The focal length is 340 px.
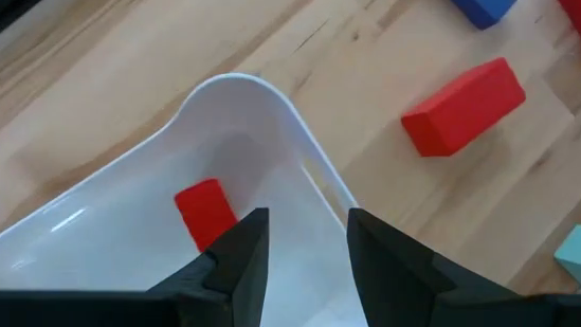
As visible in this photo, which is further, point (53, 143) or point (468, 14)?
point (468, 14)

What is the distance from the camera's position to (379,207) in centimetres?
21.6

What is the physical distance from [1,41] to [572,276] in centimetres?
38.4

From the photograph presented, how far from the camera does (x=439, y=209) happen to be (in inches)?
8.78

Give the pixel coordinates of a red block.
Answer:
(204, 211)

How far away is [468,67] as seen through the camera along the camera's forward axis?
22.8 cm

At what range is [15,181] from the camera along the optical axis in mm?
179

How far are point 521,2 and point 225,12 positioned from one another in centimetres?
20.0

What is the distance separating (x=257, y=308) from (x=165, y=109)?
145mm

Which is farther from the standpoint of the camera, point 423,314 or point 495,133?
point 495,133

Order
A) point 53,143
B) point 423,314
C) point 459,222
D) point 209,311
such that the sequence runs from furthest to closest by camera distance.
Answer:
point 459,222 → point 53,143 → point 423,314 → point 209,311

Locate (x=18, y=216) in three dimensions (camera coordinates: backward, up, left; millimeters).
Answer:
(-179, -29, 147)

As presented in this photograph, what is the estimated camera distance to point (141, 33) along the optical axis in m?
0.191

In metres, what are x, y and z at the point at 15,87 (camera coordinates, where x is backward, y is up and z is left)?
(-0.179, 0.041, 0.148)

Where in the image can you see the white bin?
[249, 84]

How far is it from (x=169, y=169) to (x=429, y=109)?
5.90 inches

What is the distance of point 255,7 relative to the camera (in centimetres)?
20.3

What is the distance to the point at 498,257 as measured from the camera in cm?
23.0

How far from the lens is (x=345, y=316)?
0.689 ft
